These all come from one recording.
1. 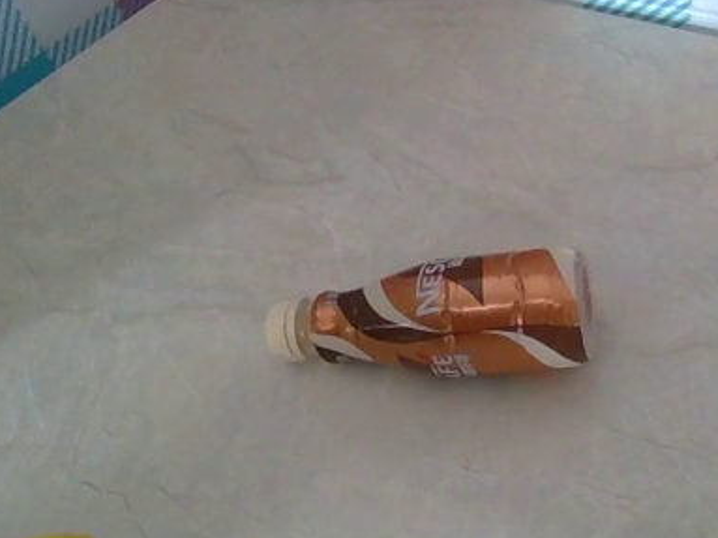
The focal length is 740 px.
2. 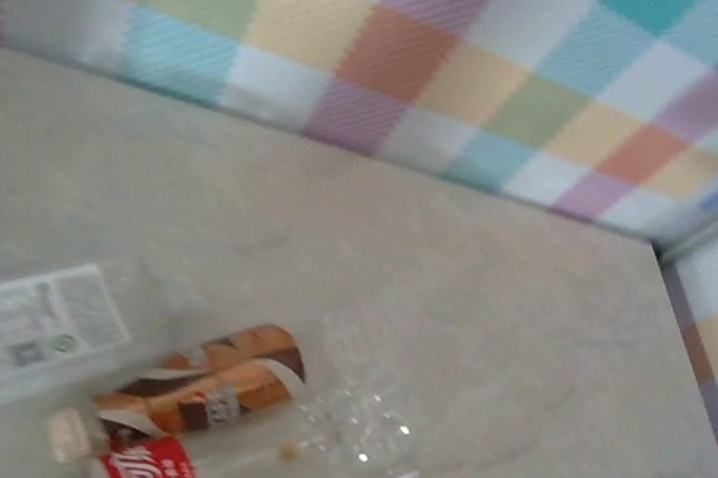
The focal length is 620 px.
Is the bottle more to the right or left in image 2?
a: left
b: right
a
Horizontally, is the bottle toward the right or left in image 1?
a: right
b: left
a
